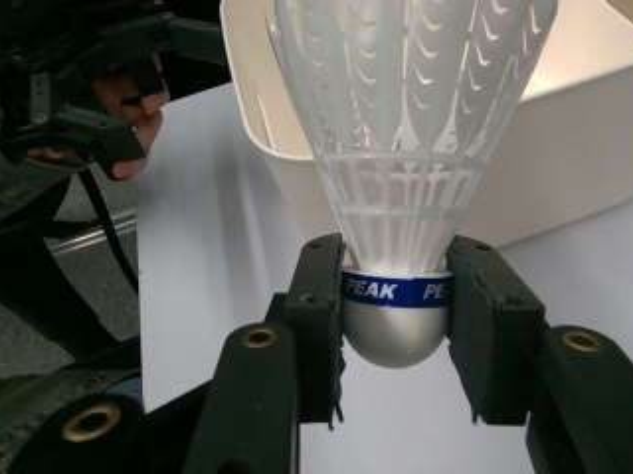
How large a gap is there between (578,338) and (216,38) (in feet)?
0.904

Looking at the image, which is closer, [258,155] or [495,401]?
[495,401]

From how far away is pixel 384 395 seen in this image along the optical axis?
263mm

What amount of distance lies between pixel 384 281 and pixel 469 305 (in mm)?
16

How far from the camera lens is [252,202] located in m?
0.373

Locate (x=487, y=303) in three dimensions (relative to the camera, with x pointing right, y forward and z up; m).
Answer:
(0.029, 0.070, -0.011)

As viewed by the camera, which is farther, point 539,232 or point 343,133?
point 539,232

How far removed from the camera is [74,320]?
1.767 ft

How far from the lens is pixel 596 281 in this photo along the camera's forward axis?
0.887ft

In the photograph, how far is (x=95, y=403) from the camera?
5.9 centimetres

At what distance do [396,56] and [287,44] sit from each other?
19mm

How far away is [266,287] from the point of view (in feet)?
1.066

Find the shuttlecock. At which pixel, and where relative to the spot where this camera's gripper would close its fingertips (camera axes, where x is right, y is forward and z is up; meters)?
(398,178), offset (-0.005, -0.041, 0.016)

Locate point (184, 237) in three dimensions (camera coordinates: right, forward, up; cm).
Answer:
(-10.9, 36.9, -0.1)

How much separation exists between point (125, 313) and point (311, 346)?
113.3 centimetres

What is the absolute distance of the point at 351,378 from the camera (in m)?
0.274

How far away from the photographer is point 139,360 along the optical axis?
1.643 ft

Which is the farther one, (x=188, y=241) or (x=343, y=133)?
(x=188, y=241)
